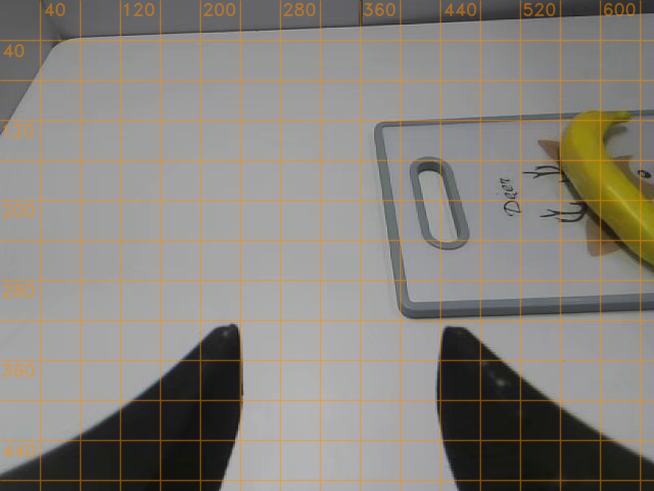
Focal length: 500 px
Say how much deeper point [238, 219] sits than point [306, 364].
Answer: 3.5in
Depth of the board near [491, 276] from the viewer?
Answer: 15.5in
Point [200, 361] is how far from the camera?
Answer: 3.8in
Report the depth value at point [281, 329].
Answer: 14.8in
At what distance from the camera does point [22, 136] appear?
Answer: 20.7in
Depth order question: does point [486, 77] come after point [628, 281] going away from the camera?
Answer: yes
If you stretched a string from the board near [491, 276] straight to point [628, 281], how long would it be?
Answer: 4.1in
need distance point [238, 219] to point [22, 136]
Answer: 10.5in
